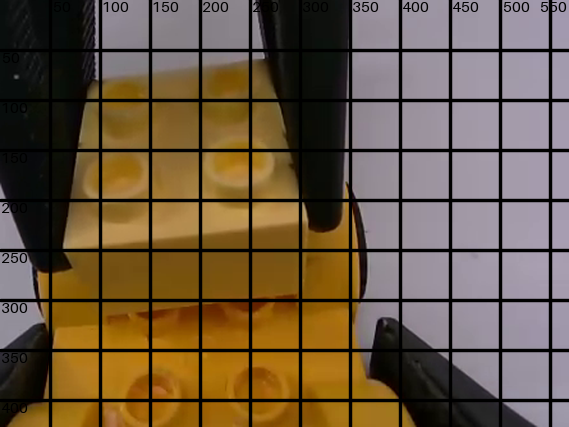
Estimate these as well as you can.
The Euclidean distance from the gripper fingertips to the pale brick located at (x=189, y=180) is 1.5 inches.
